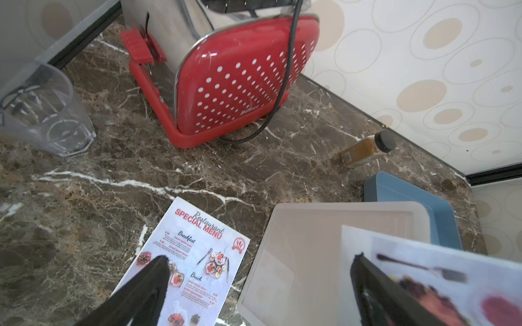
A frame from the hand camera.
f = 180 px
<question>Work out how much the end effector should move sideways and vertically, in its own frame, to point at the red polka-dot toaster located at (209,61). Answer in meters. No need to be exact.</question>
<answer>left by 0.05, then up by 0.09</answer>
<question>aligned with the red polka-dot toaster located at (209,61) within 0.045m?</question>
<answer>No</answer>
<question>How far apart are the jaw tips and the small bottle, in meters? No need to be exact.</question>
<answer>0.37</answer>
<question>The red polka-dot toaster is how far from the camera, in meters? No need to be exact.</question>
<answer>0.19</answer>
